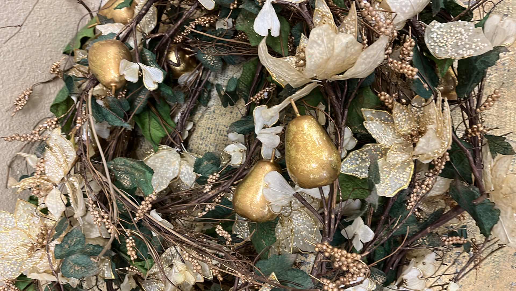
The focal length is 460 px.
Along whichever side is longest, how long is the glittered petal @ (454, 43)? Roughly is fine. 69 millimeters
Along whichever side is longest, how long is the white fabric flower @ (277, 191)? Roughly is fine. 45 millimeters
Along whichever side is longest, how long is the green leaf @ (476, 210)? Roughly is fine. 61 millimeters
Along whichever side is longest, how long is the golden pear @ (310, 152)? Roughly is fine. 90 millimeters
Does a 20 millimeters opening suffice to grasp the glittered petal @ (454, 43) across its width? True or false? false
Ignore everything else; how wide is the white fabric flower @ (277, 191)? Roughly is fine. 32 millimeters
What's the small white blossom @ (358, 233)'s width? Roughly is fine. 31 millimeters
